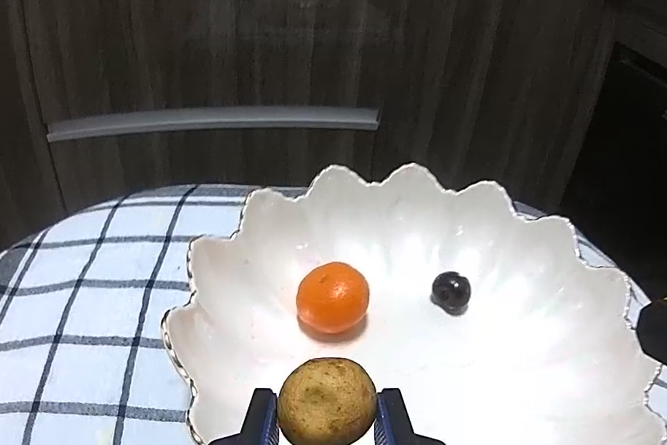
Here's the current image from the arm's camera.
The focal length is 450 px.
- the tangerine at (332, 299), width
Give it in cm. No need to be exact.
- Approximately 4cm
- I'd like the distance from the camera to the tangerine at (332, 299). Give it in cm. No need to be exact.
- Approximately 27cm
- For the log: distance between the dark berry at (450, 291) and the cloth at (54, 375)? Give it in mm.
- Approximately 269mm
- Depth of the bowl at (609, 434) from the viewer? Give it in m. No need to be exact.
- Approximately 0.20m
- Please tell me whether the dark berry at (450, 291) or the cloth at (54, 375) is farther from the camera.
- The dark berry
